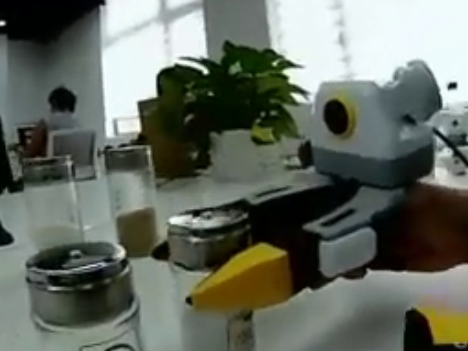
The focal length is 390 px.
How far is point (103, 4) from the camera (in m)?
4.30
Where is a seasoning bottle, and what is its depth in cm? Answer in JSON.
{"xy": [85, 307], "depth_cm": 12.6}
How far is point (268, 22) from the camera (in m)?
2.71
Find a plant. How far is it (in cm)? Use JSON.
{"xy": [245, 90], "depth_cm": 94.3}
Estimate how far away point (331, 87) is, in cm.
22.7
